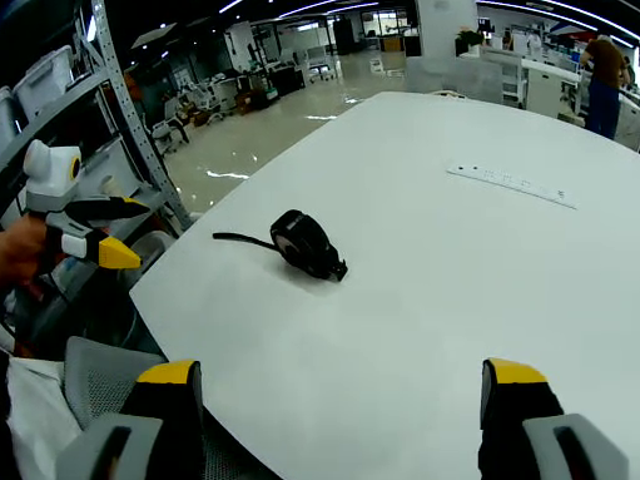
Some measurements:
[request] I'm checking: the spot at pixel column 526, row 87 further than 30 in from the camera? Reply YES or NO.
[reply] YES
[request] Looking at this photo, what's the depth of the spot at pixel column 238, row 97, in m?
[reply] ~4.279 m
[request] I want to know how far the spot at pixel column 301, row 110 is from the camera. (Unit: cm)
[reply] ~365.4 cm
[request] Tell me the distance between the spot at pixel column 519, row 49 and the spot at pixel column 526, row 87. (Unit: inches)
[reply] ~120.5 in
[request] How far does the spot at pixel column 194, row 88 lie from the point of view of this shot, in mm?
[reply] ~4516 mm
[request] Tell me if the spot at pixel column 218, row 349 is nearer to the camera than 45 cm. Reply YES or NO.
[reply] YES
